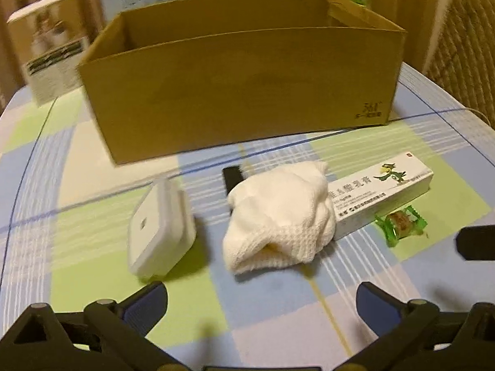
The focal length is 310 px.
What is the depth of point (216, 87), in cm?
27.4
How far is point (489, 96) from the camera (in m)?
0.651
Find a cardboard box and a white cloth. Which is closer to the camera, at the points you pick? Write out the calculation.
Cardboard box: pixel (174, 77), depth ≈ 25.3 cm
White cloth: pixel (283, 211), depth ≈ 21.1 cm
Comparison: 21.1 < 25.3
Closer to the camera: white cloth
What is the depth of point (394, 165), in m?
0.275
